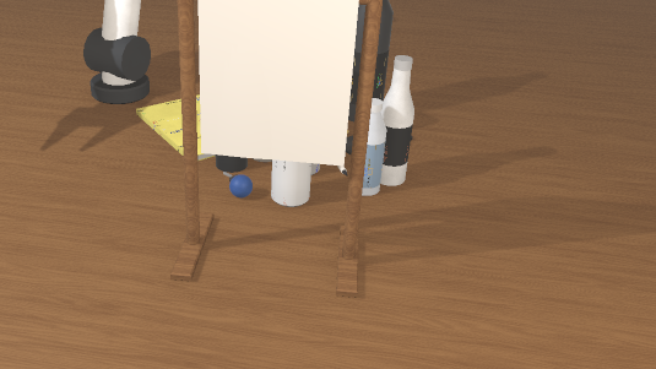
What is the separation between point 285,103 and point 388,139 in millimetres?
342

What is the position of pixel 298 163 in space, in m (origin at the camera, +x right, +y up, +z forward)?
(-0.048, 0.034, 1.084)

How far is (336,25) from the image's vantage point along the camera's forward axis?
81.2 cm

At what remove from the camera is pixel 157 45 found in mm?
1760

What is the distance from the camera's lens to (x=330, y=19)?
0.809 meters

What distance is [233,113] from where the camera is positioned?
2.878 ft

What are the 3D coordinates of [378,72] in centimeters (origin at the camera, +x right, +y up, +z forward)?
(10.3, 23.0, 137.8)

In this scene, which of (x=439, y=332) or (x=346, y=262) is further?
(x=346, y=262)

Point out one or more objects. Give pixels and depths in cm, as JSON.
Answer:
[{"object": "bottle", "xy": [397, 123], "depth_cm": 114.9}, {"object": "ball", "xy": [240, 185], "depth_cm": 111.8}]

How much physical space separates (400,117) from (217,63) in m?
0.401

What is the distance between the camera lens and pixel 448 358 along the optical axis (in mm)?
859

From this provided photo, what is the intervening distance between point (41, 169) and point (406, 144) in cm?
65.3

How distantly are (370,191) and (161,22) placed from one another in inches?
41.87

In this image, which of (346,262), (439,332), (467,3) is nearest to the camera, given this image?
(439,332)

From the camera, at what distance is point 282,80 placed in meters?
0.851

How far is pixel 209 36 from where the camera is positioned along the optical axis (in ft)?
2.712

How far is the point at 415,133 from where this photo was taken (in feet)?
4.610
